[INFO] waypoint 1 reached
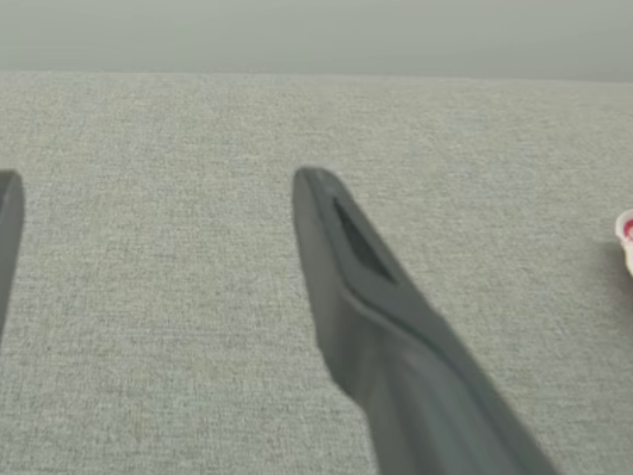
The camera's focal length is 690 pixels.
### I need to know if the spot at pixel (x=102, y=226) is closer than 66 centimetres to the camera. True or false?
true

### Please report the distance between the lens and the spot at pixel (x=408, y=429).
approximately 7.6 centimetres

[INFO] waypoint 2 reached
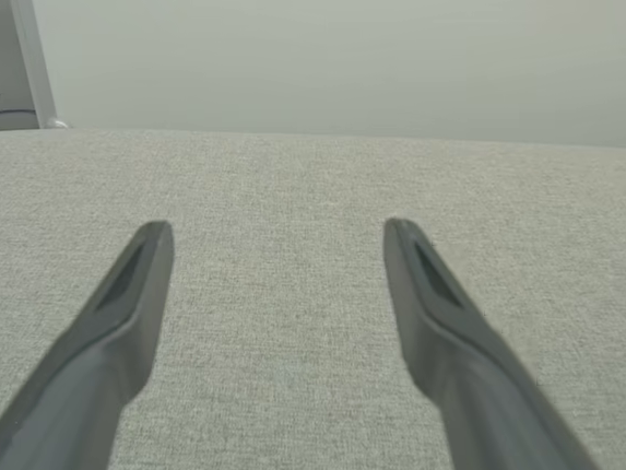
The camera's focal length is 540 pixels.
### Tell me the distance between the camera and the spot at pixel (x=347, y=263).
approximately 29.7 centimetres

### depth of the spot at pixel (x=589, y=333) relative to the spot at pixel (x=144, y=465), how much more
approximately 6.7 centimetres

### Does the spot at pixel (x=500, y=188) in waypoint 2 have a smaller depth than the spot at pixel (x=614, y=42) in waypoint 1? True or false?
true

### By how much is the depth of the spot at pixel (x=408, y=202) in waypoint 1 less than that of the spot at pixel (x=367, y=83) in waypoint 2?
30.8 centimetres

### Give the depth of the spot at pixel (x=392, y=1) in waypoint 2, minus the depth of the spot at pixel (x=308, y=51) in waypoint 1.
-9.9 centimetres

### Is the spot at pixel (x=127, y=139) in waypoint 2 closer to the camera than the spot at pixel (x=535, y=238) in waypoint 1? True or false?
false

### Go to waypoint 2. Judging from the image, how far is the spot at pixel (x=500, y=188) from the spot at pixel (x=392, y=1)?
approximately 31.6 centimetres

